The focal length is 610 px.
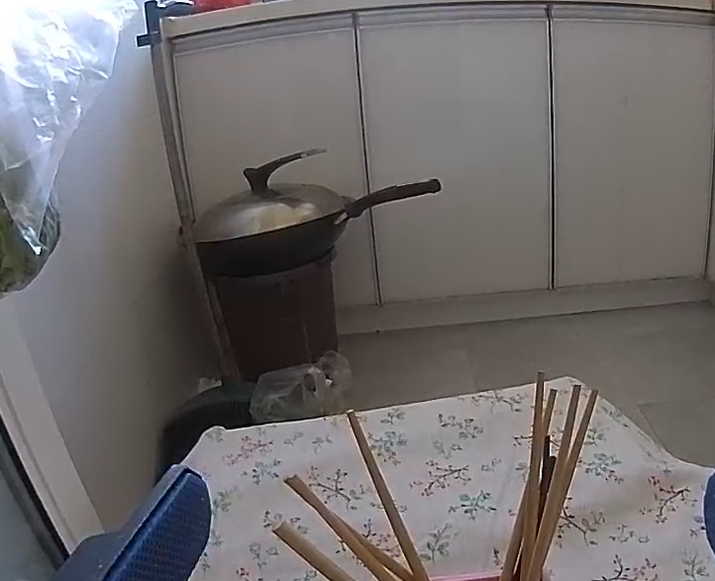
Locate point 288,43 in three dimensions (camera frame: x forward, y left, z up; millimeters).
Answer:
(1188, 155, 508)

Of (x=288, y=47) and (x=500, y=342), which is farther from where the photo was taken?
(x=500, y=342)

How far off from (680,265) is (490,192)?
521mm

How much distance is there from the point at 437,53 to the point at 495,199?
1.121 ft

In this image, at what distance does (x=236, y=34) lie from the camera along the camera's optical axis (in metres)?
1.183

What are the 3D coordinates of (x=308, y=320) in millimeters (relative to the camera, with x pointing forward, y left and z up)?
(1141, 92, -55)

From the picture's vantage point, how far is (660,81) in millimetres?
1165

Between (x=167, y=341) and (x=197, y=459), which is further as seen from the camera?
(x=167, y=341)

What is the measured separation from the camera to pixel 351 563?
18.69 inches

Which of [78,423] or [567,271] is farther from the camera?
[567,271]

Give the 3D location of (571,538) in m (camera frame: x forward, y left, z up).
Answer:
(0.465, -0.176, -0.213)

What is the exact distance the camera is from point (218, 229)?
1.048m

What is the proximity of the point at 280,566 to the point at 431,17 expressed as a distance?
106.1 centimetres

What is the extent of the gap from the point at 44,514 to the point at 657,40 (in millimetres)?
1358

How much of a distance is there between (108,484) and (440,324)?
863 millimetres

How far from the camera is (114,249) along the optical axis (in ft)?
3.097

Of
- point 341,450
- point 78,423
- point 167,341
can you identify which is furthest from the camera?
point 167,341

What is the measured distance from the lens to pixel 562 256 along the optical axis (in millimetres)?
1346

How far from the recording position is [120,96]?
3.186ft

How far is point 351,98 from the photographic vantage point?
1225 millimetres

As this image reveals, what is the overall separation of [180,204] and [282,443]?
1.570ft

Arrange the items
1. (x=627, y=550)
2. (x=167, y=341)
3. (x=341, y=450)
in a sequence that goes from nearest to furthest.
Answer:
(x=627, y=550) < (x=341, y=450) < (x=167, y=341)

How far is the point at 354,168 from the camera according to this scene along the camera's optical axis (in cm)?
128.3
